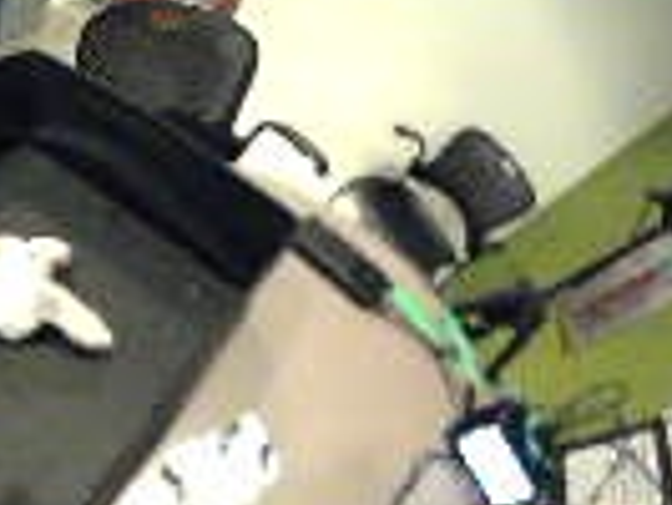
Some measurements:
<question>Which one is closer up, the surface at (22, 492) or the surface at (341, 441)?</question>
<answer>The surface at (22, 492)</answer>
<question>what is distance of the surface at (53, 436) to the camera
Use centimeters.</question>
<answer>22.5 cm</answer>
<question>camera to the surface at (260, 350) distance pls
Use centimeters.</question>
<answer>39.9 cm</answer>
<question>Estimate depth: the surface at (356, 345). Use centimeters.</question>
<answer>48.9 cm</answer>
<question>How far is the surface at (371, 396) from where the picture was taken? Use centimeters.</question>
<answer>44.8 cm</answer>
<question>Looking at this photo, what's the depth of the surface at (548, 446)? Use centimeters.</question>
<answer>41.6 cm</answer>
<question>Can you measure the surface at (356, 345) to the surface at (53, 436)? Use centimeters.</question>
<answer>36.6 cm</answer>
